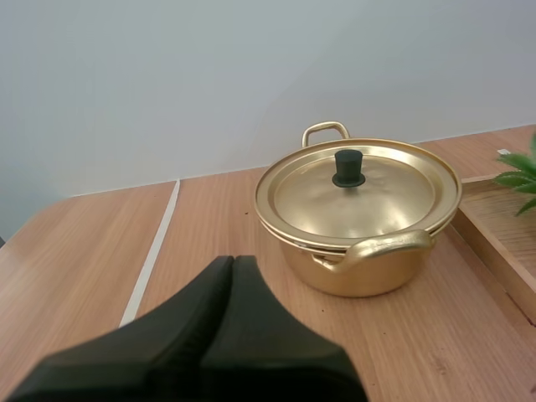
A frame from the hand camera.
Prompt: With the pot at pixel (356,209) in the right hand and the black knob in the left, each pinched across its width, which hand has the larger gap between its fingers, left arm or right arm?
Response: Right arm

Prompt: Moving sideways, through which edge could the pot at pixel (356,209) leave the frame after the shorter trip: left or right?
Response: Right

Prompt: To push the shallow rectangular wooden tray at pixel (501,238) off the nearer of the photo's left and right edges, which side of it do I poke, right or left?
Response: Left

